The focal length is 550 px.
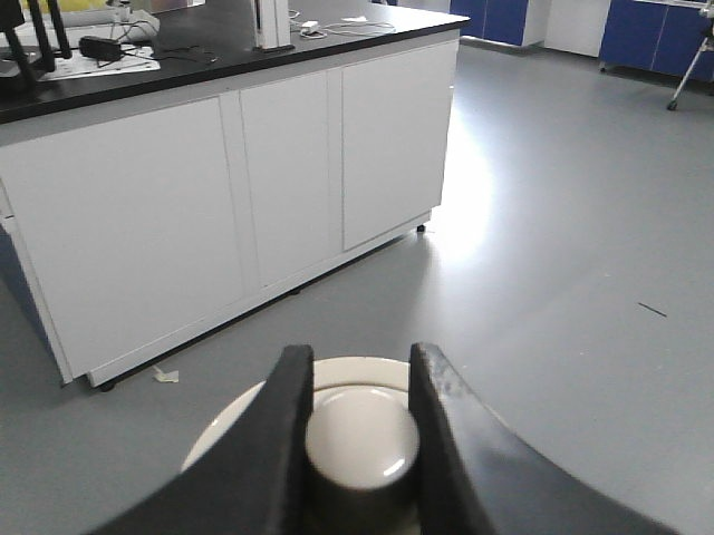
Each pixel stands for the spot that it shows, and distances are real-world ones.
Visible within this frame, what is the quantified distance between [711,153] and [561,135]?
28.88 inches

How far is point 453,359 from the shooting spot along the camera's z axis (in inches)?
62.42

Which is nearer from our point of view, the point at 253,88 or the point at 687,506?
the point at 687,506

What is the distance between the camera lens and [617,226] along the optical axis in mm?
2225

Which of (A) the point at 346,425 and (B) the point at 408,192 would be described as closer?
(A) the point at 346,425

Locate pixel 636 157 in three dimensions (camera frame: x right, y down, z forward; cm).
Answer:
(142.4, -46.4, 281.8)

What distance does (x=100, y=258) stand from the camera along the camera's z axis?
4.402ft

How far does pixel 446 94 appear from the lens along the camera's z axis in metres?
1.95

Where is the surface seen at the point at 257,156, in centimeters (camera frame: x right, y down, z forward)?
(-27.2, -25.5, 152.3)

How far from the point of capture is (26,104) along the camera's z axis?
1.10m

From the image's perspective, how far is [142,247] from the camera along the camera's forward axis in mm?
1403

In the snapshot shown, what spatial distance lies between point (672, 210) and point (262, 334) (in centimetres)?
179.3

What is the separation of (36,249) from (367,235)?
3.468ft

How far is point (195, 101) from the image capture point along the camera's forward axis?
1.34 meters

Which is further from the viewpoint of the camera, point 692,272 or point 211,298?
point 692,272

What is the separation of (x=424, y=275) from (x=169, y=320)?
87.0 centimetres

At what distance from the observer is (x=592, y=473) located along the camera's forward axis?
1.26 meters
